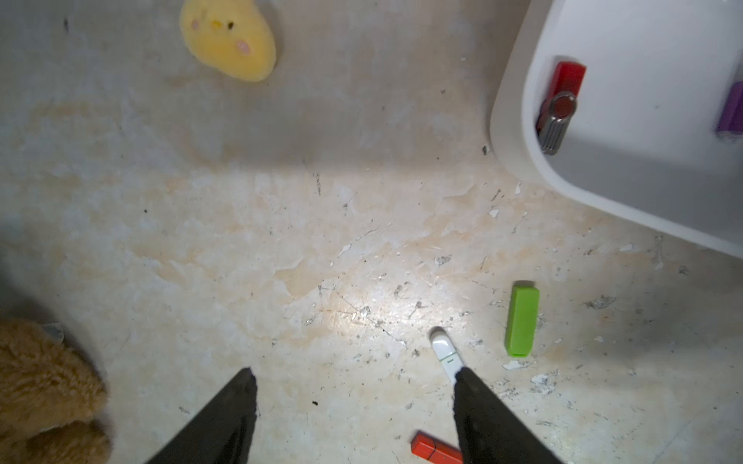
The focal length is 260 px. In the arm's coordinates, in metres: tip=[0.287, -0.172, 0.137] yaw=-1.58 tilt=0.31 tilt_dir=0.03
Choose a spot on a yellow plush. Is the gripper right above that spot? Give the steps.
Yellow plush: pixel (229, 38)
Going straight down, the gripper lands at: (365, 271)
Error right in the picture ≈ -0.085 m
Error up in the picture ≈ 0.154 m
Picture right, in the arm's axes = (cos(yaw), sin(yaw)) = (cos(-1.58), sin(-1.58)) = (-0.009, -1.000)
Picture up, in the arm's axes = (-sin(yaw), cos(yaw)) = (1.000, -0.009)
Move = error right · picture right + error up · picture up = -0.085 · (-0.009, -1.000) + 0.154 · (1.000, -0.009) = (0.155, 0.084) m
New position = tip + move = (0.287, -0.172) + (0.155, 0.084) = (0.442, -0.088) m
Distance to move = √(0.155² + 0.084²) = 0.176 m
Lined up (within 0.02 m)? 0.176 ≥ 0.02, so no
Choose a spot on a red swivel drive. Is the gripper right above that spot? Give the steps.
Red swivel drive: pixel (560, 104)
Going straight down, the gripper lands at: (365, 271)
Error right in the picture ≈ 0.135 m
Error up in the picture ≈ 0.117 m
Picture right, in the arm's axes = (cos(yaw), sin(yaw)) = (cos(-1.58), sin(-1.58)) = (-0.009, -1.000)
Picture up, in the arm's axes = (-sin(yaw), cos(yaw)) = (1.000, -0.009)
Move = error right · picture right + error up · picture up = 0.135 · (-0.009, -1.000) + 0.117 · (1.000, -0.009) = (0.116, -0.136) m
New position = tip + move = (0.287, -0.172) + (0.116, -0.136) = (0.403, -0.308) m
Distance to move = √(0.116² + (-0.136)²) = 0.179 m
Lined up (within 0.02 m)? 0.179 ≥ 0.02, so no
